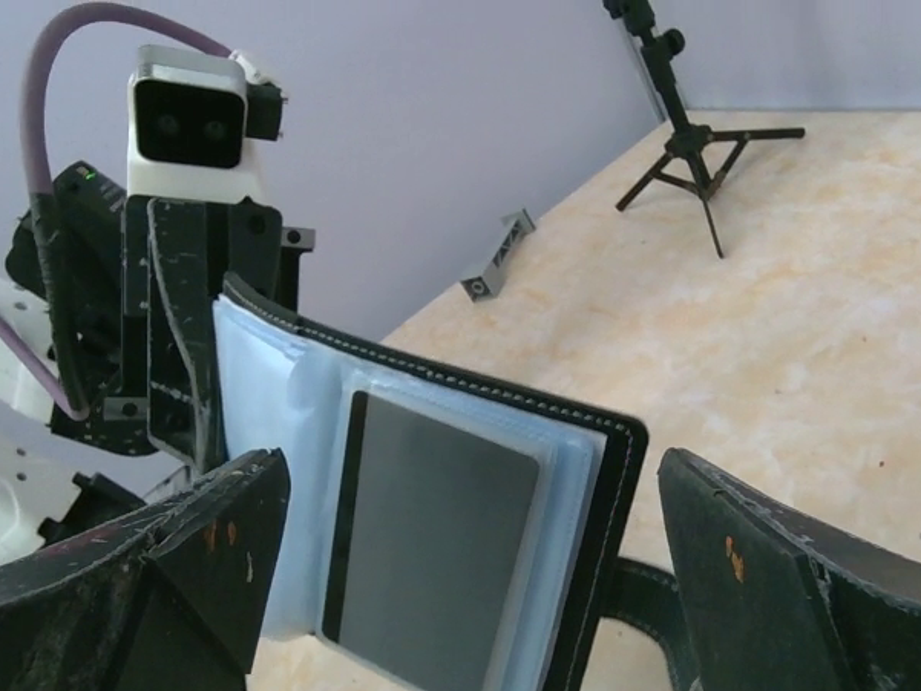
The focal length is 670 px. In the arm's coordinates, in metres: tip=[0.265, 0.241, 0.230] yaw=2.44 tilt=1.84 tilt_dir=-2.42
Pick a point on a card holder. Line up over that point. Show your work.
Card holder: at (327, 383)
Going straight down, the gripper lands at: (522, 536)
Offset right in the picture ≈ -0.034 m
Offset up in the picture ≈ 0.033 m
Picture right, in the arm's axes = (cos(yaw), sin(yaw)) = (cos(2.44), sin(2.44)) = (-0.764, 0.645)
Picture up, in the arm's axes = (-sin(yaw), cos(yaw)) = (-0.645, -0.764)
Move = offset right × picture right + offset up × picture up = -0.034 × (-0.764, 0.645) + 0.033 × (-0.645, -0.764) = (0.005, -0.047) m
Goal = tip + move = (0.265, 0.241) + (0.005, -0.047) = (0.270, 0.194) m
Distance to move = √(0.005² + (-0.047)²) = 0.047 m
Lined up before moving (within 0.02 m)? 0.047 ≥ 0.02, so no
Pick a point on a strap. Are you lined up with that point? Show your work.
Strap: at (642, 601)
Going straight down, the gripper lands at: (522, 536)
Offset right in the picture ≈ 0.019 m
Offset up in the picture ≈ -0.005 m
Picture right, in the arm's axes = (cos(yaw), sin(yaw)) = (cos(2.44), sin(2.44)) = (-0.764, 0.645)
Picture up, in the arm's axes = (-sin(yaw), cos(yaw)) = (-0.645, -0.764)
Move = offset right × picture right + offset up × picture up = 0.019 × (-0.764, 0.645) + (-0.005) × (-0.645, -0.764) = (-0.011, 0.016) m
Goal = tip + move = (0.265, 0.241) + (-0.011, 0.016) = (0.254, 0.257) m
Distance to move = √((-0.011)² + 0.016²) = 0.019 m
Lined up (within 0.02 m)? 0.019 < 0.02, so yes
